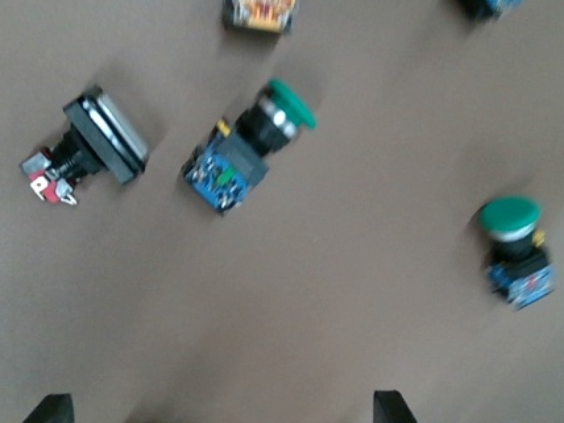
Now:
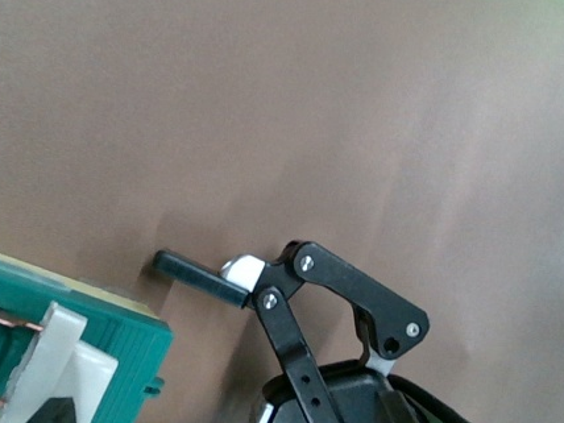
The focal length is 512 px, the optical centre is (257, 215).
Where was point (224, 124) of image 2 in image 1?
[315, 419]
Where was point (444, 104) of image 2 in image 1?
[465, 406]
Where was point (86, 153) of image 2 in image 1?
out of view
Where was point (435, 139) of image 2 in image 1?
out of view
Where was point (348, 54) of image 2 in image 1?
[399, 384]
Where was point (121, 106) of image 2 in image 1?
[265, 412]
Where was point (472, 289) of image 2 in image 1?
out of view
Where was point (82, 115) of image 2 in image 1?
[246, 416]
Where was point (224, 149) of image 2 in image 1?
out of view
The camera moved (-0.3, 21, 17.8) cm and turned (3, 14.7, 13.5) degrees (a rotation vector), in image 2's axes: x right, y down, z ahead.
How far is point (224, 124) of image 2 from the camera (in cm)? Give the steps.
In image 1: (315, 419)
Lens distortion: small
Without the rotation = (315, 419) rotated by (-3, -14.7, -13.5) degrees = (234, 445)
Parallax in y = 445 - 124 = 321 px
Pixels from centre = 445 - 215 = 230 px
Depth = (focal length × move down - pixels from centre × move ahead) / parallax = (512 × 21 - 230 × 17.8) / 321 = (10752 - 4094) / 321 = 6658 / 321 = 20.7 cm
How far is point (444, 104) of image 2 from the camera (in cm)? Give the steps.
In image 1: (465, 406)
Lens distortion: small
Without the rotation = (465, 406) rotated by (-3, -14.7, -13.5) degrees = (366, 385)
Parallax in y = 385 - 104 = 281 px
Pixels from centre = 385 - 215 = 170 px
Depth = (focal length × move down - pixels from centre × move ahead) / parallax = (512 × 21 - 170 × 17.8) / 281 = (10752 - 3026) / 281 = 7726 / 281 = 27.5 cm
